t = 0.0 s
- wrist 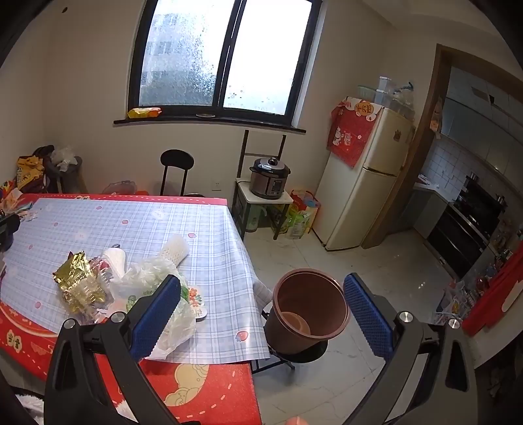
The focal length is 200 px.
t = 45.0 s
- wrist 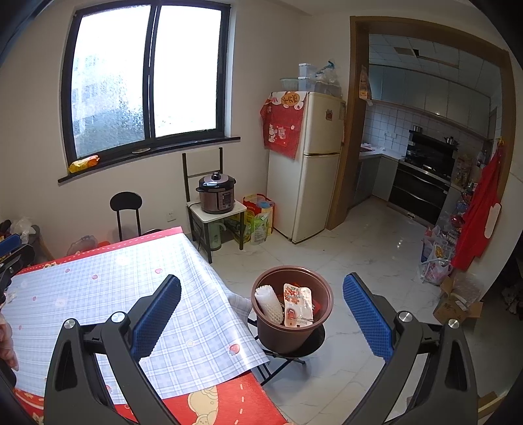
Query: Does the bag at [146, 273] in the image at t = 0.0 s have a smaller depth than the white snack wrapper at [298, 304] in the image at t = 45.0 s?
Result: yes
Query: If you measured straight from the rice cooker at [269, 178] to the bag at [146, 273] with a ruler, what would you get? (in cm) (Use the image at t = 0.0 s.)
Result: about 115.2 cm
